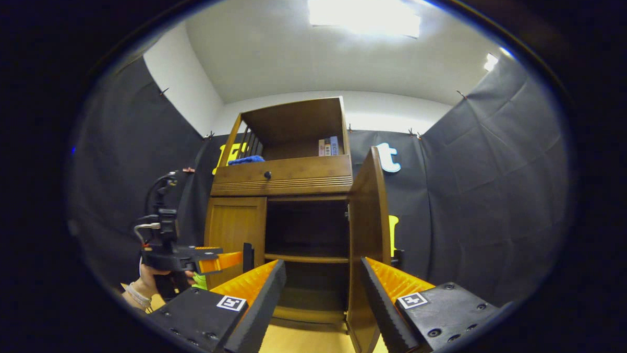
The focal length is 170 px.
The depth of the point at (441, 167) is thirty-five inches.
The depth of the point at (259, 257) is eighteen inches.
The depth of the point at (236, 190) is twenty-three inches.
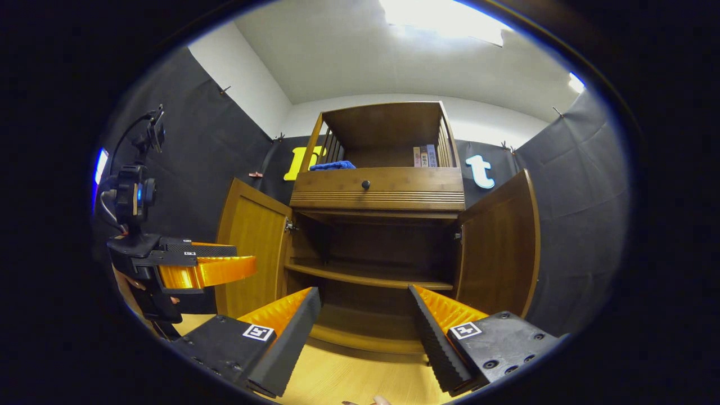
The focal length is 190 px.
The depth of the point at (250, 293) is fifteen inches.
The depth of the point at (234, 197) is fifteen inches.
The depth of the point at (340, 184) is twenty-three inches.
